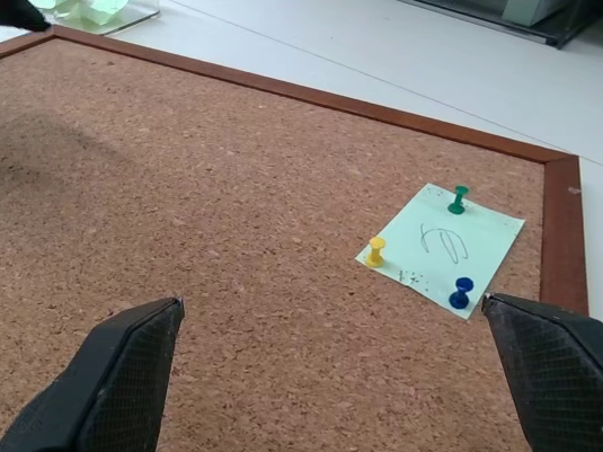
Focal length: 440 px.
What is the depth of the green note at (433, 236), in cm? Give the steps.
True size ≈ 5.0 cm
Edge pixels: (394, 215), (496, 271)
Apparent size = √((496 - 394)² + (271 - 215)²) = 116 px
Distance = focal length · true size / apparent size = 440 · 5.0 / 116 = 19.0 cm
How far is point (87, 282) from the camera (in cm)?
16.4
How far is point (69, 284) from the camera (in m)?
0.16
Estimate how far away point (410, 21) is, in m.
0.43
